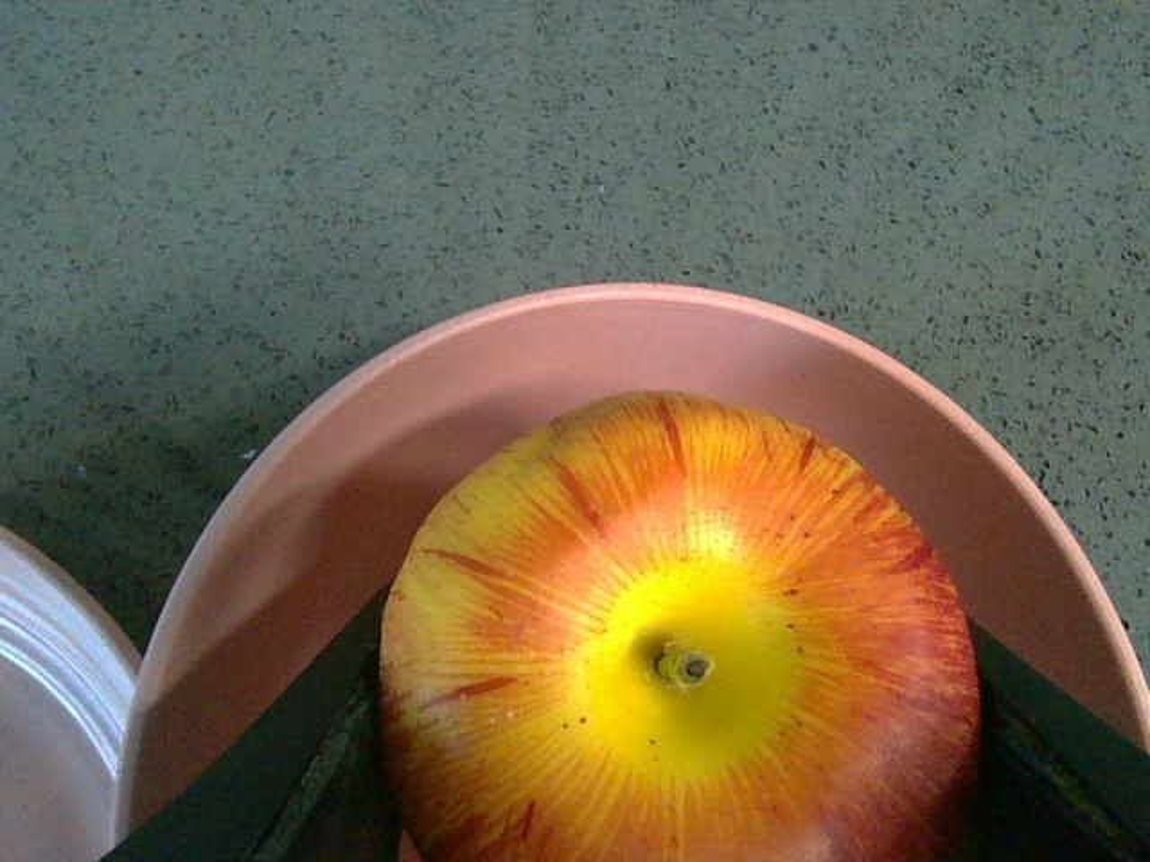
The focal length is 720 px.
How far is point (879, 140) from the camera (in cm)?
20.6
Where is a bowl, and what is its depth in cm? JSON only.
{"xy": [313, 530], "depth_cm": 11.0}
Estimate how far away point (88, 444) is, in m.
0.156
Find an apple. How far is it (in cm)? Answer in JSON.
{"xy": [676, 638], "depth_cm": 7.2}
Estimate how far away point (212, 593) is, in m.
0.097
